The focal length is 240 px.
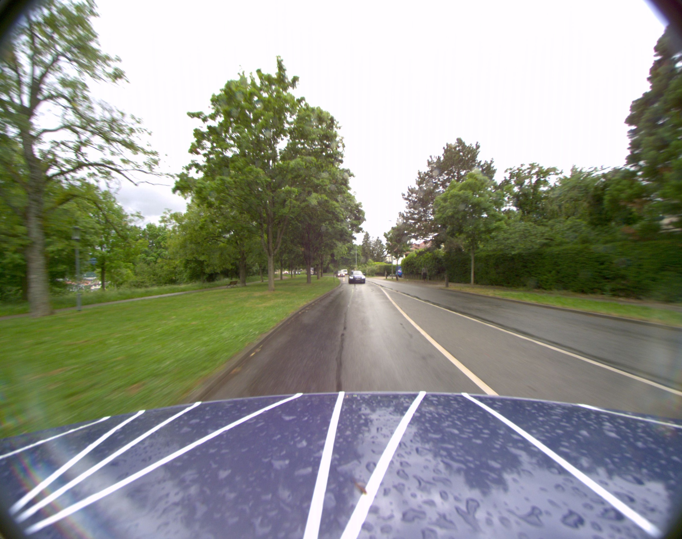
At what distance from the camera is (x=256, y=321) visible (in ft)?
23.3

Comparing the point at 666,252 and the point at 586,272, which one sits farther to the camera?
the point at 586,272

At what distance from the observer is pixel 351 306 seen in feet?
34.8

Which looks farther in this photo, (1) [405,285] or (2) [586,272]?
(1) [405,285]

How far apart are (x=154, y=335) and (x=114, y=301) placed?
17.5 m

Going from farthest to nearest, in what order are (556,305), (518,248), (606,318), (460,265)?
(460,265)
(518,248)
(556,305)
(606,318)

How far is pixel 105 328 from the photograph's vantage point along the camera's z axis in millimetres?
6914

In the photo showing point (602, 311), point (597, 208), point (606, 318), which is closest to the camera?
point (606, 318)

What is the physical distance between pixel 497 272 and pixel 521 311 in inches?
330

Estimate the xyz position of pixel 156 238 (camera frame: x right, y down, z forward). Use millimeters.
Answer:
(-38326, -6855, 49337)

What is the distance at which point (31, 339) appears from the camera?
19.7ft

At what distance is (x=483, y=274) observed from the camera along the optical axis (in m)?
17.3

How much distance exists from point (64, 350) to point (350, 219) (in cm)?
1964

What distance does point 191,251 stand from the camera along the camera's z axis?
20.7 m

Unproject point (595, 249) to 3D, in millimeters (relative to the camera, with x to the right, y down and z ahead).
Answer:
(10461, -916, 9915)

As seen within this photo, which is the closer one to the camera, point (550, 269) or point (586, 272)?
point (586, 272)

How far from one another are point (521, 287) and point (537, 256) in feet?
7.12

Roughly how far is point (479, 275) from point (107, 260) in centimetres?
3257

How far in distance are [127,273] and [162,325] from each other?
32.4 meters

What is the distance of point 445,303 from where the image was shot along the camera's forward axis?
10.7 m

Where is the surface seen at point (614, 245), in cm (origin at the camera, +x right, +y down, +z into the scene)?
(1095, -105, 964)

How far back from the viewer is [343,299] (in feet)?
42.4

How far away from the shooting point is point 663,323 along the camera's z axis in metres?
5.83
